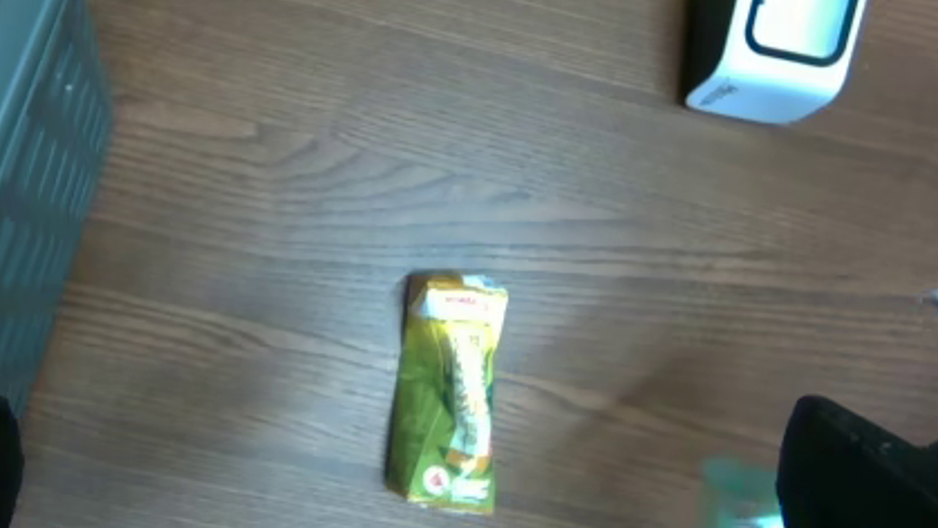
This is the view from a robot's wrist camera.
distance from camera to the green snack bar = 0.420 meters
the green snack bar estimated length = 0.129 meters
